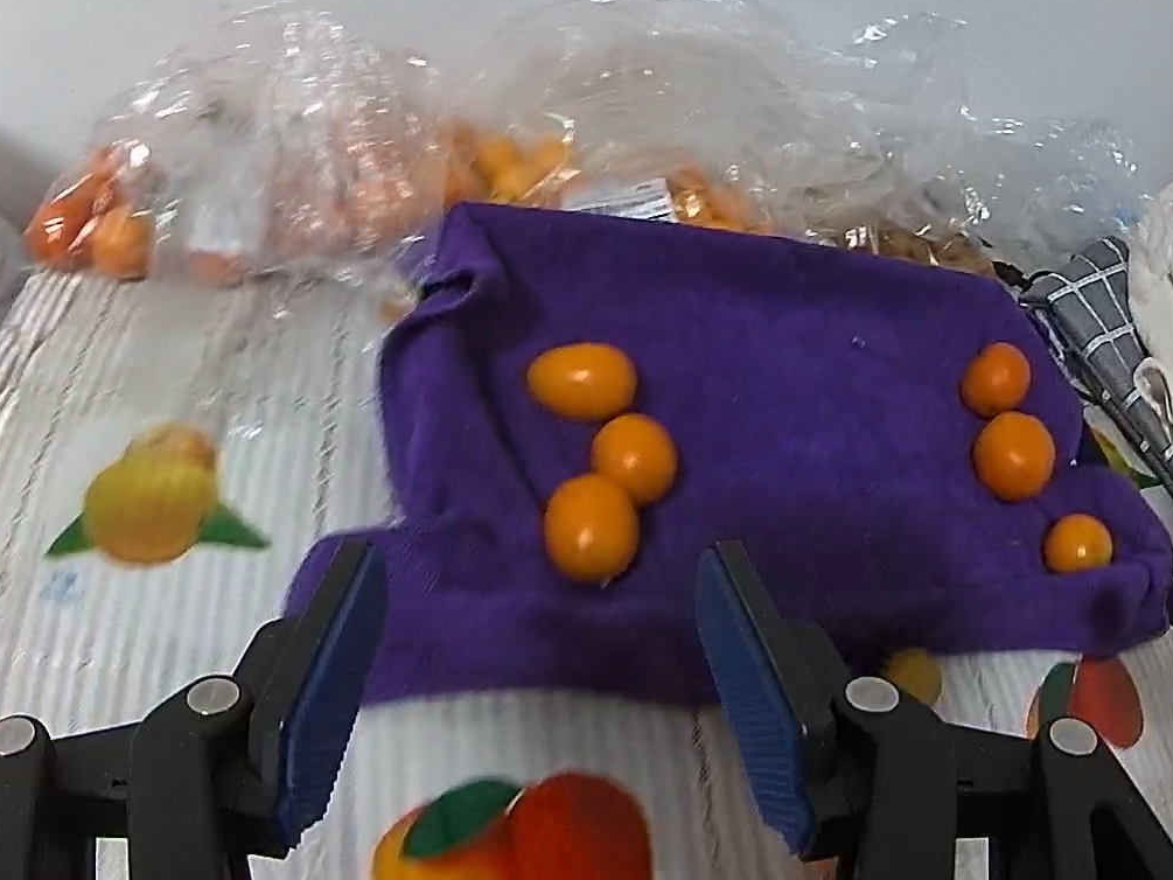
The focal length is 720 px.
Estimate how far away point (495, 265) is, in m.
0.29
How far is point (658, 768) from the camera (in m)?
0.20
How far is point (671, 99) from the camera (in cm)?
35.6
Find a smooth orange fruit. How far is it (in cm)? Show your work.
Position in the image: (634, 451)
Opposite edges: (601, 427), (671, 483)
Size in pixels = sqrt((671 - 601)^2 + (483 - 427)^2) = 90 px
Real size: about 3.3 cm
Distance from the camera = focal length * real size / size in pixels = 720 * 3.3 / 90 = 26.4 cm
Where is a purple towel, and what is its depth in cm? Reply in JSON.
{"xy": [802, 371], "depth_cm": 33.4}
